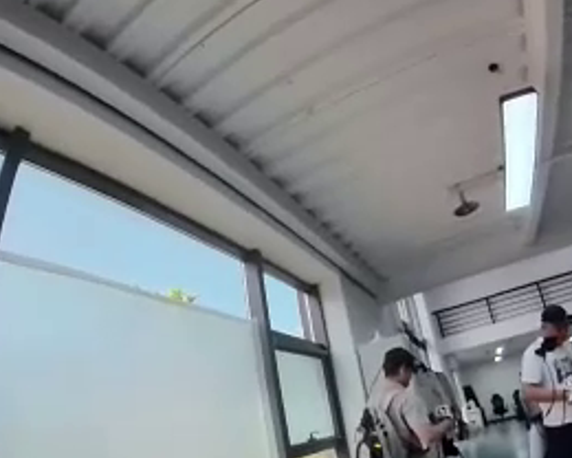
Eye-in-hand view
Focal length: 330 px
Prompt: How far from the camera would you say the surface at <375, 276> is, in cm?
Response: 377.1 cm

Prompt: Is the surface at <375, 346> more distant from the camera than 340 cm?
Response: no

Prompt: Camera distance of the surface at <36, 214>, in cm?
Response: 135.1 cm

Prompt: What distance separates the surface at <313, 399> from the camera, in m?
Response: 2.364 m

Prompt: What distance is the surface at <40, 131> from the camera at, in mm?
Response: 1429 mm

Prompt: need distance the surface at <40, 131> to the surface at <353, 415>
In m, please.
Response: 2.810 m

